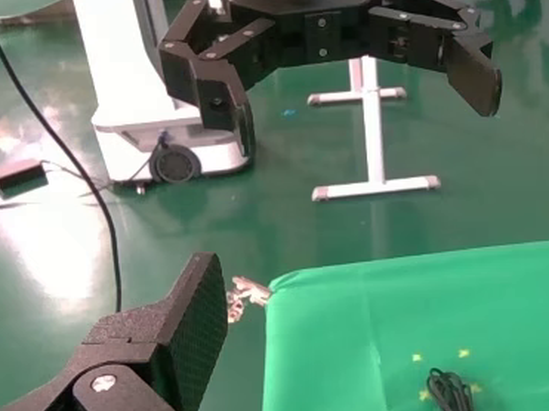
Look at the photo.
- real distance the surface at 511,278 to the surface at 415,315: 0.17 m
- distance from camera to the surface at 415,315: 0.87 m
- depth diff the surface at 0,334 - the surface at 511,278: 0.79 m
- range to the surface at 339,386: 0.78 m
